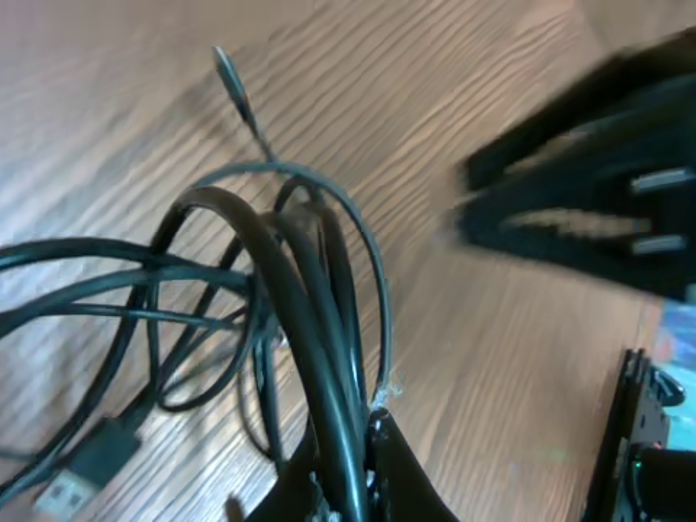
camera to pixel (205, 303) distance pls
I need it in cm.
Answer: 26.1 centimeters
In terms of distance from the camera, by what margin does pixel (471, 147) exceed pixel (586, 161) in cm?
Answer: 31.1 centimeters
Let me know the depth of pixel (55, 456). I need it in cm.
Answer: 20.8 centimeters
